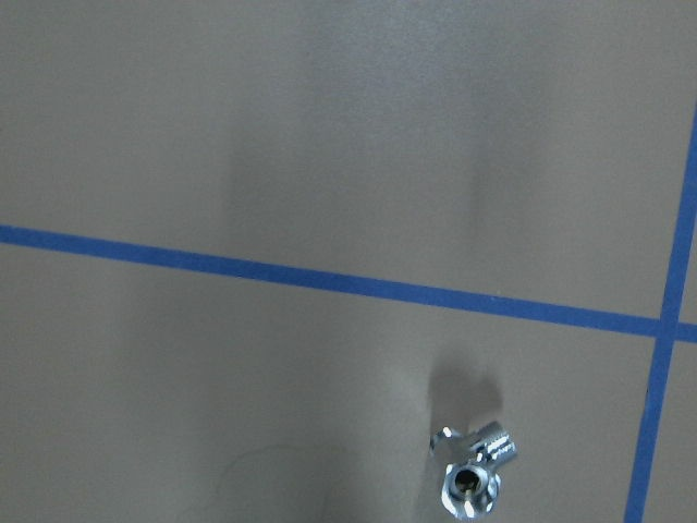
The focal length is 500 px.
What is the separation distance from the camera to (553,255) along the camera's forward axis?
27.1 centimetres

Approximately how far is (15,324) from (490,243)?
26.7 cm

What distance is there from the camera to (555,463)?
27.4cm

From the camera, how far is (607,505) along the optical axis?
0.274 meters

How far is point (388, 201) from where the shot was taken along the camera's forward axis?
0.272m

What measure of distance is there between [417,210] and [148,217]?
0.484ft

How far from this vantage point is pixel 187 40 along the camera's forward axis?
0.895 ft

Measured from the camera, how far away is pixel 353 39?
10.64 inches

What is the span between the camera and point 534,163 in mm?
269

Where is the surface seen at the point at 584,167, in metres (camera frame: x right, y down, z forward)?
(0.126, -0.049, 0.268)

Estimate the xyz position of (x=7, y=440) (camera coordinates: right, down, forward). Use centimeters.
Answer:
(-19.3, 10.3, 28.3)

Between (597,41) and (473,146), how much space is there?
0.085 m

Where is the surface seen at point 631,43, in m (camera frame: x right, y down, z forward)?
(0.150, -0.115, 0.266)

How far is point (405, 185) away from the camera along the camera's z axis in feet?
0.891

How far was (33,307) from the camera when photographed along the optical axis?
0.280 m

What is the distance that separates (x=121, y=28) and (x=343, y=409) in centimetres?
24.1

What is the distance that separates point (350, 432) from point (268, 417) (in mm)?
46

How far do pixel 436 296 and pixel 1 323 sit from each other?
0.243m
